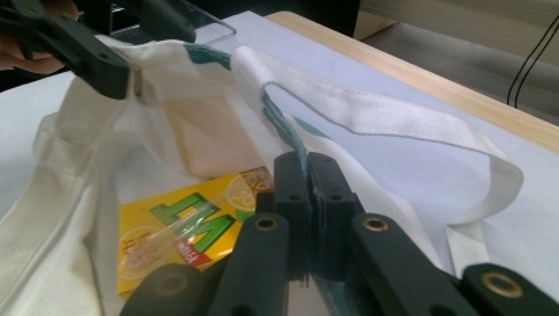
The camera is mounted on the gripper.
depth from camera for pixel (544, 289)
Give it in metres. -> Roughly 0.186 metres.
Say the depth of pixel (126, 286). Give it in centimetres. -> Its depth is about 16.2 centimetres.
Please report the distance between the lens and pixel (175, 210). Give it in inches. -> The depth is 7.6 inches.
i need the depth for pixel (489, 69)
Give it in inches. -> Roughly 57.0 inches.
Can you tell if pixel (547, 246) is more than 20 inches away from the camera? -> No
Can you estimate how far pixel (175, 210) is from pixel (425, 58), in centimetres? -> approx 173.1 centimetres
